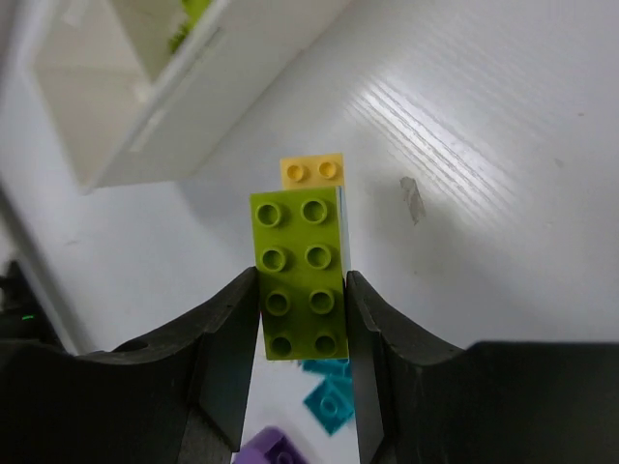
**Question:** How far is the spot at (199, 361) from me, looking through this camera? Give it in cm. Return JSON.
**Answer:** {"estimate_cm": 7.3}

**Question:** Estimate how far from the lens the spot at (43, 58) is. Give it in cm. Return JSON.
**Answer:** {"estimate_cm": 31.3}

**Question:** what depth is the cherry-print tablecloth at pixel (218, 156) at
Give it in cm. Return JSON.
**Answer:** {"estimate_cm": null}

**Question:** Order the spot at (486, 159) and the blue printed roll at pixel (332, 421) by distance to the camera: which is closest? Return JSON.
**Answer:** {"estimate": null}

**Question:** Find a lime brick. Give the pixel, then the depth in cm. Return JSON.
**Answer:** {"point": [300, 242], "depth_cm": 13.6}

